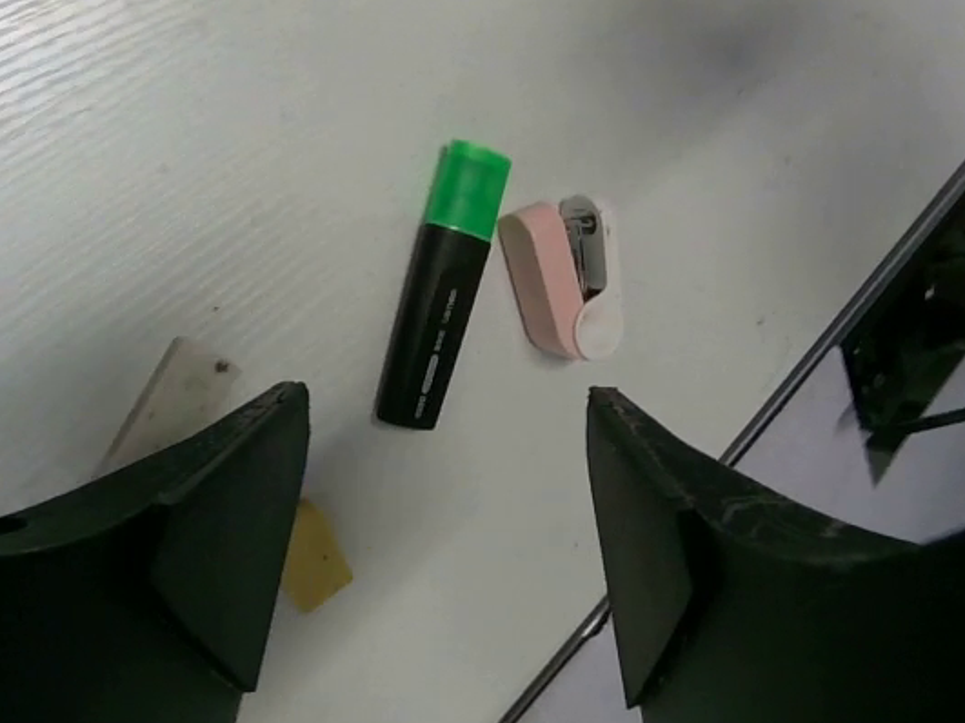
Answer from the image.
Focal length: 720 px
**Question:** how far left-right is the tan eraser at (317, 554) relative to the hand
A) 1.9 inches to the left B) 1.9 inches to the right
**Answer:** A

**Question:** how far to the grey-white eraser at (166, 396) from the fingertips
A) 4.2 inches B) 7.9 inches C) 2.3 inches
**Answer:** A

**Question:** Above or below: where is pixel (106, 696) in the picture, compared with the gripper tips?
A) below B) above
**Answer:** A

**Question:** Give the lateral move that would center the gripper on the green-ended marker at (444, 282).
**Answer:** 0.2 inches to the left.

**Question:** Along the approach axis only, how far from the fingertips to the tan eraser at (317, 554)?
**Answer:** 0.4 inches.

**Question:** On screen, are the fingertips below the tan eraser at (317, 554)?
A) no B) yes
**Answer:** A

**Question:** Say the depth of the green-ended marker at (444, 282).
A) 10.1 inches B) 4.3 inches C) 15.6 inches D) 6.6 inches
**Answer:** A

